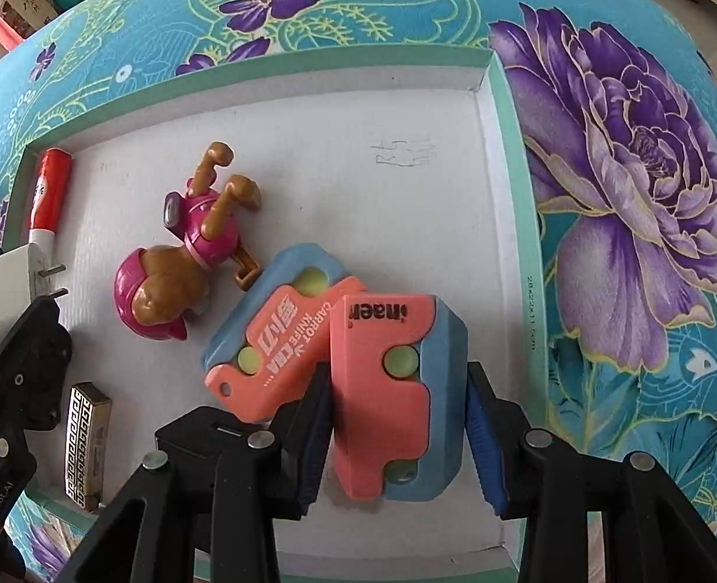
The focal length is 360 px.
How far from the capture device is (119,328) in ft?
0.506

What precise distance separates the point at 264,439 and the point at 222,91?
156mm

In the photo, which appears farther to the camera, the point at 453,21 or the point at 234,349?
the point at 453,21

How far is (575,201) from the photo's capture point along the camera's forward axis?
140mm

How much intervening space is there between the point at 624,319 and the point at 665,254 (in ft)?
0.150

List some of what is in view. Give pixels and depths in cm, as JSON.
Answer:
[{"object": "tray", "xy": [505, 124], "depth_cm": 12.6}, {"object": "toy dog", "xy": [175, 270], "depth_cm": 11.9}, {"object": "pink-blue carrot knife", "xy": [397, 387], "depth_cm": 9.8}]

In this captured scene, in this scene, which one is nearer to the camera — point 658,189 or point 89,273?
point 658,189

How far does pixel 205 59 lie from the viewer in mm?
164

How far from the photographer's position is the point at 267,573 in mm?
44

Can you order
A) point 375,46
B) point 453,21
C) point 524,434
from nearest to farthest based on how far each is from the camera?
point 524,434 < point 375,46 < point 453,21

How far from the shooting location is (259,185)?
0.504 feet

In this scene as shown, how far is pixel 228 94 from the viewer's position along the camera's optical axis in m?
0.150

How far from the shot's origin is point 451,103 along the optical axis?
5.90 inches

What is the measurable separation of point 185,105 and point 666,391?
29.1 centimetres

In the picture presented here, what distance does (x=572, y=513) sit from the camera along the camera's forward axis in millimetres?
49

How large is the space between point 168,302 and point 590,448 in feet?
0.613

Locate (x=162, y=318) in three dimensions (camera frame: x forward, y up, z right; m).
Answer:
(0.115, -0.010, -0.071)

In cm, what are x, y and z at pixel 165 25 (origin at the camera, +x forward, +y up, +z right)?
(16.8, 17.7, -13.8)
